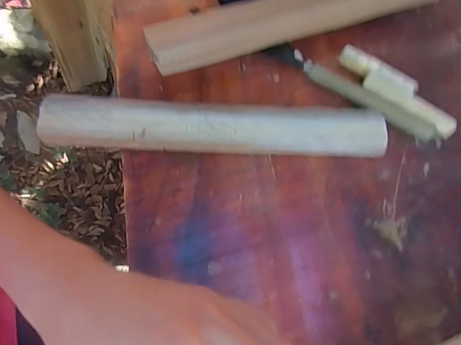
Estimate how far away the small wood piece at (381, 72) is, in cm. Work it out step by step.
Edges: (340, 53), (414, 96)
Physical size: about 6.8 cm
Apparent size = sqrt((414 - 340)^2 + (96 - 53)^2) = 86 px
Focal length: about 340 px
Distance from the camera = focal length * physical size / apparent size = 340 * 6.8 / 86 = 26.9 cm
